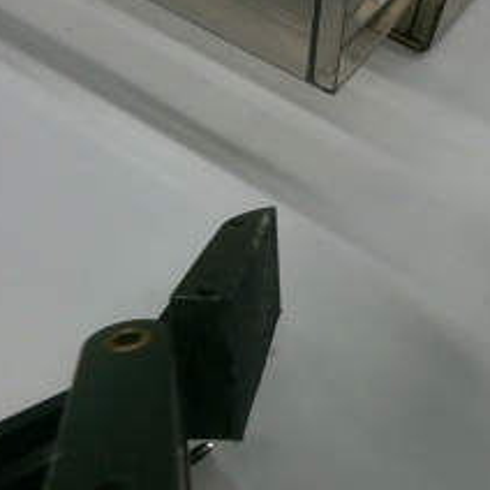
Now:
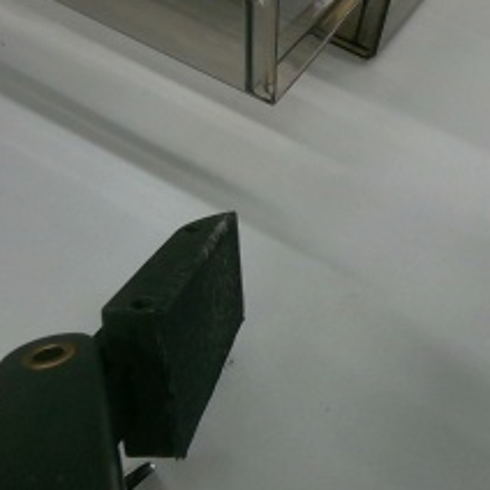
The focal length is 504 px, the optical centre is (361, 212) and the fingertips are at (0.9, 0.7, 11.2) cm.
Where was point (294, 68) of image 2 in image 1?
[351, 60]
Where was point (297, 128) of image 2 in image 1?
[349, 119]
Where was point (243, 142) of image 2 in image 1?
[298, 131]
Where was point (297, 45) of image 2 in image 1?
[355, 37]
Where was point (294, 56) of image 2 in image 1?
[351, 48]
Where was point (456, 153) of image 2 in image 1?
out of view
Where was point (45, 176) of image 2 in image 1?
[107, 159]
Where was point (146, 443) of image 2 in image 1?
[207, 425]
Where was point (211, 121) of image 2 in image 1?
[266, 109]
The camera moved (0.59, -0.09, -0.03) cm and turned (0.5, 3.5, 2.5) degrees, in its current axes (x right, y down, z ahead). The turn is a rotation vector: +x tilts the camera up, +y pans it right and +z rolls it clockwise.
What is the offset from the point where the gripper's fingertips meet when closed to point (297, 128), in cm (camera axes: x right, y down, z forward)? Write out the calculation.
Match in image 1: (349, 119)
Lens distortion: small
With the camera's turn undone = (349, 119) rotated by (-0.5, -3.5, -2.5) degrees = (314, 125)
Shift in x = 314 − 297 = 17 px
Pixels from centre = 314 − 361 = -47 px
Depth = (focal length × move right − pixels from centre × move ahead) / shift = (504 × 0.59 − (-47) × (-0.03)) / 17 = (297.36 − 1.41) / 17 = 295.95 / 17 = 17.4 cm
Right of the camera = (x − centre x) × depth / focal length = (297 − 361) × 17.4 / 504 = -2.2 cm
Down from the camera = (y − centre y) × depth / focal length = (128 − 212) × 17.4 / 504 = -2.9 cm
Offset = (right, down, depth) − fingertips = (-2.2, -2.9, 17.4) − (0.9, 0.7, 11.2) = (-3.1, -3.6, 6.2) cm
Between the fingers? no
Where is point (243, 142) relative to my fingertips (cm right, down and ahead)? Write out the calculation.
Match in image 1: (298, 131)
Lens distortion: small
With the camera's turn undone = (298, 131) rotated by (-0.5, -3.5, -2.5) degrees = (263, 138)
Shift in x = 263 − 243 = 20 px
Pixels from centre = 263 − 361 = -98 px
Depth = (focal length × move right − pixels from centre × move ahead) / shift = (504 × 0.59 − (-98) × (-0.03)) / 20 = (297.36 − 2.94) / 20 = 294.42 / 20 = 14.7 cm
Right of the camera = (x − centre x) × depth / focal length = (243 − 361) × 14.7 / 504 = -3.4 cm
Down from the camera = (y − centre y) × depth / focal length = (142 − 212) × 14.7 / 504 = -2.0 cm
Offset = (right, down, depth) − fingertips = (-3.4, -2.0, 14.7) − (0.9, 0.7, 11.2) = (-4.3, -2.7, 3.5) cm
Between the fingers? no
